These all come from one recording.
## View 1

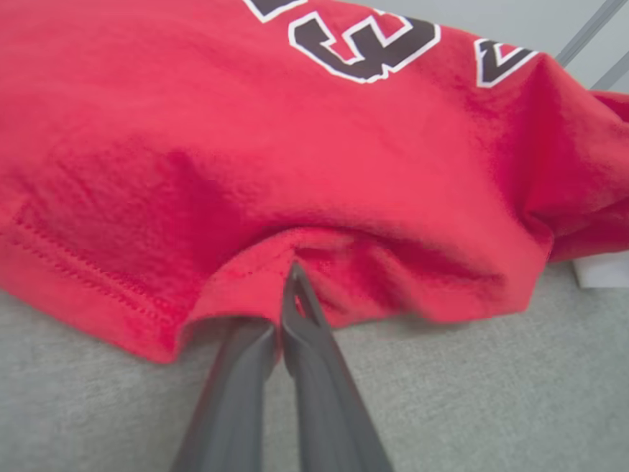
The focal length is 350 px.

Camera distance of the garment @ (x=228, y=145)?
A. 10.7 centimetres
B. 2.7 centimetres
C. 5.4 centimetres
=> A
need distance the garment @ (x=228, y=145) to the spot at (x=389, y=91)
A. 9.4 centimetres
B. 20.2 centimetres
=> A
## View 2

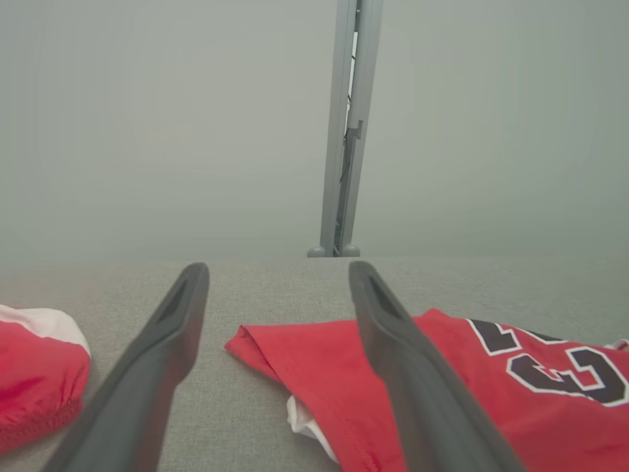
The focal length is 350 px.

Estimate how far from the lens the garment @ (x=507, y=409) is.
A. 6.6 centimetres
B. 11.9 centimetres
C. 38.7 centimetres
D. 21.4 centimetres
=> D
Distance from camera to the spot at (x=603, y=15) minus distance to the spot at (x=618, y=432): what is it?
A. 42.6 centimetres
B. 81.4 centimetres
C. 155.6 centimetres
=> A
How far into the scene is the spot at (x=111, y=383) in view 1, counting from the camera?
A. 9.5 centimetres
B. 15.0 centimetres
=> A
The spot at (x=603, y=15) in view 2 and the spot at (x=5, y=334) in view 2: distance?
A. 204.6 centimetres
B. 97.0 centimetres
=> B
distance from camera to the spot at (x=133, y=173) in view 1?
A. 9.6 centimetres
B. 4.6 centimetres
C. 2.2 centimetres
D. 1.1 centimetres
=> A
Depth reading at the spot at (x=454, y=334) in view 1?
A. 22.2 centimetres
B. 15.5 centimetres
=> B
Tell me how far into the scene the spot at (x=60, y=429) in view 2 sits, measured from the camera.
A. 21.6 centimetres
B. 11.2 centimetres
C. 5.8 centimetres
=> A
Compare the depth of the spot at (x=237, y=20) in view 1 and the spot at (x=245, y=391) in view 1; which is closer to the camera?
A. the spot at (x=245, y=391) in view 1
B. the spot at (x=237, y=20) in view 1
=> A
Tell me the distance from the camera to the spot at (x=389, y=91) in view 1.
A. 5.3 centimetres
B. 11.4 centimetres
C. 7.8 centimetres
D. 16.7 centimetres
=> D
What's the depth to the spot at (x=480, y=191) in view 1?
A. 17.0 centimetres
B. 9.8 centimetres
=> A
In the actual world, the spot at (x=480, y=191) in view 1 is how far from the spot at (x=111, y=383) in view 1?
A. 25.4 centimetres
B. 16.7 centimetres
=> B
